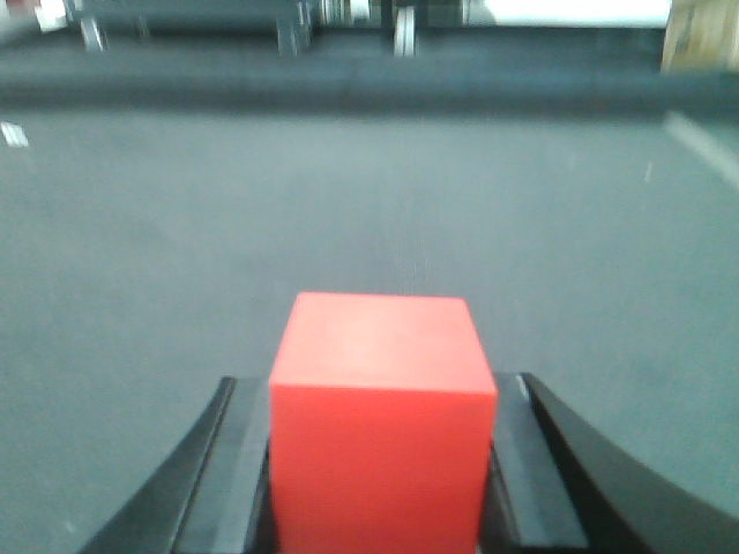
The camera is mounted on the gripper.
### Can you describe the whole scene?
A smooth red block is at the bottom centre, with a dark gripper finger on either side of it. Behind it is a wide, mostly empty grey-green surface. Along the top, the background is blurry, with a dark horizontal band and some bright and pale patches.

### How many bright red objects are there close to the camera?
There is one bright red object close to the camera.

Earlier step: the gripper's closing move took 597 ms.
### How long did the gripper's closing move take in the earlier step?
597 ms

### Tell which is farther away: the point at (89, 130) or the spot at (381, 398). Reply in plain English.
the point at (89, 130)

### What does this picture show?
A red block sits between two dark gripper fingers, above a plain dark grey-green surface.

